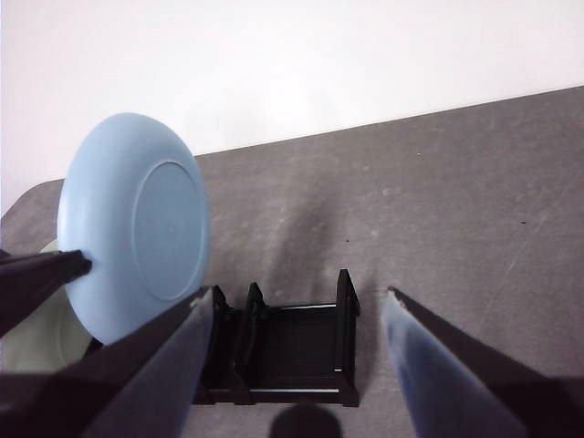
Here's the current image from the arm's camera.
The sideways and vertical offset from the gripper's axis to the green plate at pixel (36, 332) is 26 cm left and 18 cm down.
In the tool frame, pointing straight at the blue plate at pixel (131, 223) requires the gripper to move down.
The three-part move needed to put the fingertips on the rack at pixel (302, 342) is 0 cm right, 24 cm down and 29 cm forward.
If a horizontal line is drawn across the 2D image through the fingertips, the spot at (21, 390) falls below it.
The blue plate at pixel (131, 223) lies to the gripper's left.
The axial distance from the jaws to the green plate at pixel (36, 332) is 22 cm.
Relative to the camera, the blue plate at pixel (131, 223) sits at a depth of 31 cm.
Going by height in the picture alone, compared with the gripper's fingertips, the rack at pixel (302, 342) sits lower.
